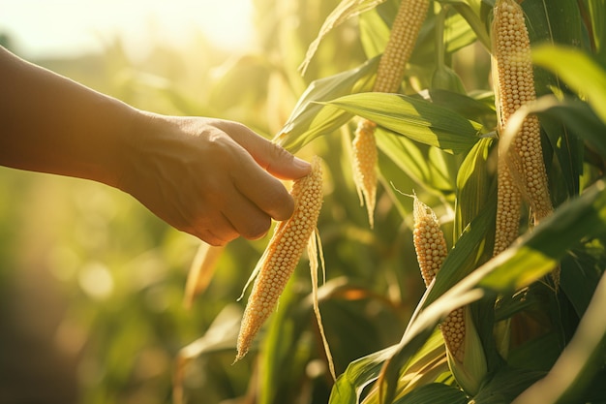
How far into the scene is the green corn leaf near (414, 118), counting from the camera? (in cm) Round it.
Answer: The green corn leaf near (414, 118) lies at roughly 74 centimetres from the camera.
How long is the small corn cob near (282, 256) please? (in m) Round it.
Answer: Physically, the small corn cob near (282, 256) is about 0.15 metres in length.
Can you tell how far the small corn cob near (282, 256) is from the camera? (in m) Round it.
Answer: From the viewpoint of this photo, the small corn cob near (282, 256) is 0.74 metres away.
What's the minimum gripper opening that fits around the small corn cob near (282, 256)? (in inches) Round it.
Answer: In reality, the small corn cob near (282, 256) is 1 inch wide.
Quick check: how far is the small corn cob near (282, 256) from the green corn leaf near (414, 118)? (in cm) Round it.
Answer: The 3D distance between the small corn cob near (282, 256) and the green corn leaf near (414, 118) comes to 14 centimetres.
